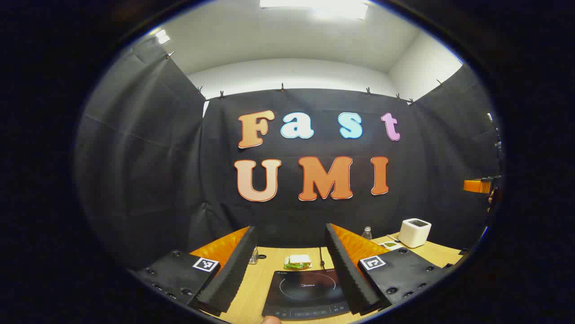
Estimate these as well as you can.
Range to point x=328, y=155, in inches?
I'd estimate 33.5 in.
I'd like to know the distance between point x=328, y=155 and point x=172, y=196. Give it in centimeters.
Around 94.9 cm.
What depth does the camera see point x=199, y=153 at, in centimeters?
Maybe 89.3 cm.
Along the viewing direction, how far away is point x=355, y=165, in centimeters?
The camera is 80.9 cm from point x=355, y=165.
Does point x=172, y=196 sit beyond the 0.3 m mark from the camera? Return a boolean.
true
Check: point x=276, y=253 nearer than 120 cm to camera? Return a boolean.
true
